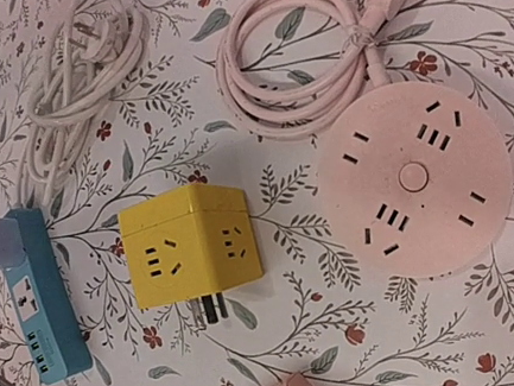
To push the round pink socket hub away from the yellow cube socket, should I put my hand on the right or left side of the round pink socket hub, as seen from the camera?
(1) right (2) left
2

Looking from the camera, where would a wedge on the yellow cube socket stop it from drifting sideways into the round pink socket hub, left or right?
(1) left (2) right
2

